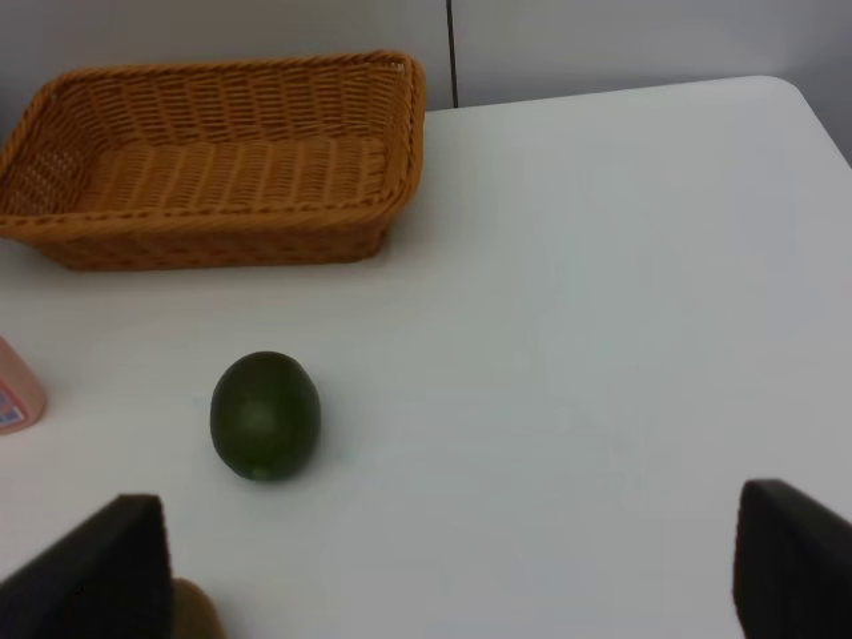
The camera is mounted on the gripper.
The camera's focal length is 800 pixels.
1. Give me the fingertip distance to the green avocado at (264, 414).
roughly 0.302 meters
